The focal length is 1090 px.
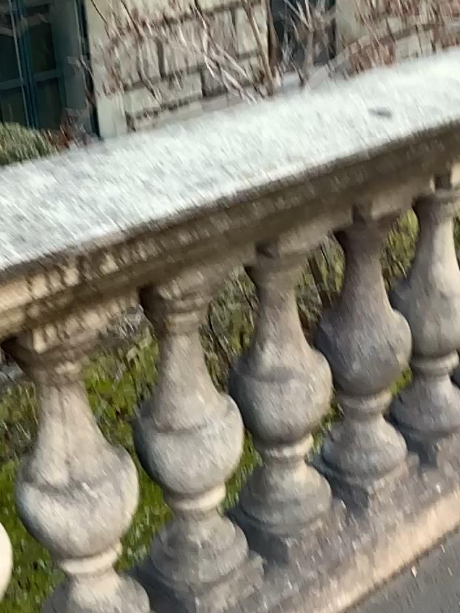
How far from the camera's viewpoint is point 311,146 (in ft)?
5.86

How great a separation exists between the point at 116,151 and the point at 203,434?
1.68 ft

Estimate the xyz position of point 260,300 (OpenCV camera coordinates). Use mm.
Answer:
(56, -10, 1987)

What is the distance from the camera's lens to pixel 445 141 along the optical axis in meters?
2.06

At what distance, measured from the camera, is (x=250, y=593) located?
207cm

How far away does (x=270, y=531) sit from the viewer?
7.00 feet

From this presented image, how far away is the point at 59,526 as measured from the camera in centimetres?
171

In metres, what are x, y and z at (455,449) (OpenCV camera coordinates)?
(0.53, 0.33, 2.52)

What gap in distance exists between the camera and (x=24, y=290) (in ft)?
4.61

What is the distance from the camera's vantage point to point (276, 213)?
68.6 inches

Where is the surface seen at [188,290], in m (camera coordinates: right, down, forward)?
(-0.07, -0.03, 1.79)

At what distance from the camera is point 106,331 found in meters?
1.66

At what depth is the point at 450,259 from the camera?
241cm
